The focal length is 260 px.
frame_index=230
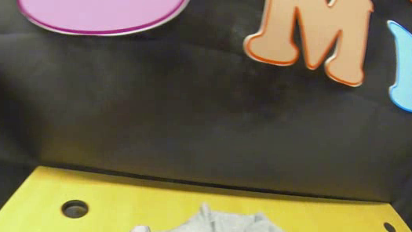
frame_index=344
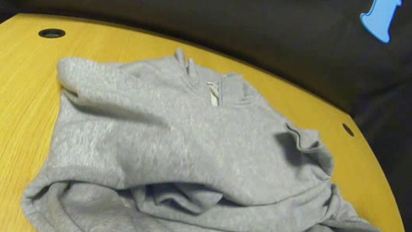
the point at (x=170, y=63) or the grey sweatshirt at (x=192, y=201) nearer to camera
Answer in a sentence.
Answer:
The grey sweatshirt at (x=192, y=201) is nearer the lens.
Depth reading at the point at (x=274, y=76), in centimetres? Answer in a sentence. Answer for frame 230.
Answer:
The point at (x=274, y=76) sits about 44.1 centimetres away.
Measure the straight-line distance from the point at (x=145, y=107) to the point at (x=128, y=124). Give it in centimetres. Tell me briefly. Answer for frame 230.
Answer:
Roughly 4.9 centimetres in a straight line.
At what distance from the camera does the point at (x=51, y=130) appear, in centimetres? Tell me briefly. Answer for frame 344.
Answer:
22.4 centimetres from the camera.
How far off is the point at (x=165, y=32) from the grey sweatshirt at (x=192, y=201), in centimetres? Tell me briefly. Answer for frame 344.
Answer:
Looks like 45.3 centimetres.
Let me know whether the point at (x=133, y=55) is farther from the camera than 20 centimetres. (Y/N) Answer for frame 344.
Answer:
Y.
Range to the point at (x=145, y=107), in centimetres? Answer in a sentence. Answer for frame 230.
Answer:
I'd say 42.2 centimetres.
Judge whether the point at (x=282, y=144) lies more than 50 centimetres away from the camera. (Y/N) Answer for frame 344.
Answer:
N.
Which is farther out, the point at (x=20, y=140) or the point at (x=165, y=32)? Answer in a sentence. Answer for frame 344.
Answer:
The point at (x=165, y=32) is deeper.
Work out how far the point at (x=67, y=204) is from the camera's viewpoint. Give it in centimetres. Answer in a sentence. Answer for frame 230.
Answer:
The depth is 36.5 centimetres.
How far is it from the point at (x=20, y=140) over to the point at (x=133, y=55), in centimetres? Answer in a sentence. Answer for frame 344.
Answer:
That's roughly 28.7 centimetres.
